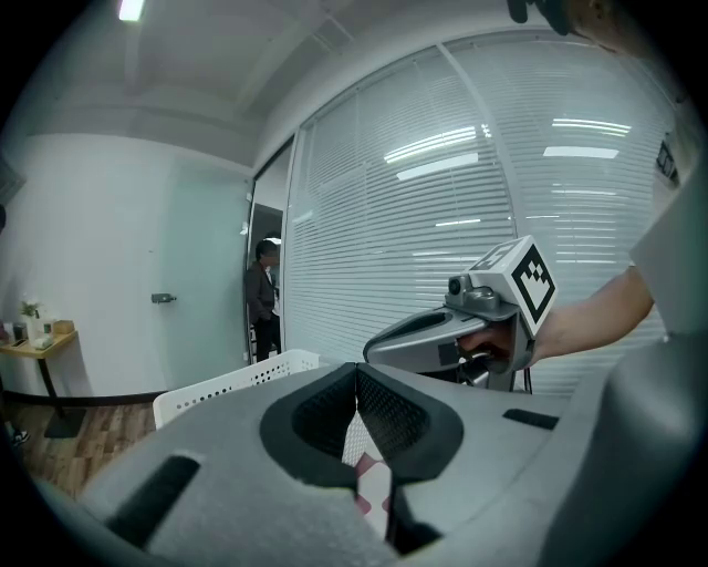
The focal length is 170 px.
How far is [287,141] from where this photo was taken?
1.123 meters

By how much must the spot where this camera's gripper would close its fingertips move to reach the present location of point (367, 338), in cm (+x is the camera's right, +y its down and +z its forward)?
(4.2, 15.9, 51.0)

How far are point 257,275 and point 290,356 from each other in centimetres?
140.5

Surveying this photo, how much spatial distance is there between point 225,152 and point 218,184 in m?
0.450

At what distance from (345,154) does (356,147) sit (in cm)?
6.8

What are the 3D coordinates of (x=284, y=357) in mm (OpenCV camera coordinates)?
(-185, 196, 401)

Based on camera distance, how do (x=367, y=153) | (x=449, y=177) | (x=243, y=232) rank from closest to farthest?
(x=449, y=177)
(x=367, y=153)
(x=243, y=232)

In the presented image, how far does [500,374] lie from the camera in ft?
0.390

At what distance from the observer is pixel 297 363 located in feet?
1.381

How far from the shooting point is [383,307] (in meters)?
0.586

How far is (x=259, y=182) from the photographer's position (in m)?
1.624

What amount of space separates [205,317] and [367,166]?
1865 millimetres

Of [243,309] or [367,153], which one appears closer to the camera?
[367,153]

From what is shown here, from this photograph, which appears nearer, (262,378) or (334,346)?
(262,378)

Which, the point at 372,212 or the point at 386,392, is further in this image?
the point at 372,212

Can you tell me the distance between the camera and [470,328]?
11.4 centimetres

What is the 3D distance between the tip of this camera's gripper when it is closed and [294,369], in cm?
40.1

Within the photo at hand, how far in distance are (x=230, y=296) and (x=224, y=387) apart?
160.0 centimetres

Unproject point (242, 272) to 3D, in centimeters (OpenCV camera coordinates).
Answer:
(-118.8, -10.7, 157.9)

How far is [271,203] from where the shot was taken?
6.297ft

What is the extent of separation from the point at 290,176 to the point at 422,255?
1.043 m

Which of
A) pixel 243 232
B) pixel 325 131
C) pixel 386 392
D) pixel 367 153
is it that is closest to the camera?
pixel 386 392

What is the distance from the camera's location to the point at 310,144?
2.955ft

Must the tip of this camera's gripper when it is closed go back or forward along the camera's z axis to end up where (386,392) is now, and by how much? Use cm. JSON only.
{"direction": "back", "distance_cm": 3.6}

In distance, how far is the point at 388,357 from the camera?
14.0 centimetres

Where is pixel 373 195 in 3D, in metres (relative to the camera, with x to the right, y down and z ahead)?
(0.073, -0.347, 0.614)

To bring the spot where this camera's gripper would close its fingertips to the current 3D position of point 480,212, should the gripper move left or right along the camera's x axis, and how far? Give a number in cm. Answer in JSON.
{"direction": "right", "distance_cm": 35.2}
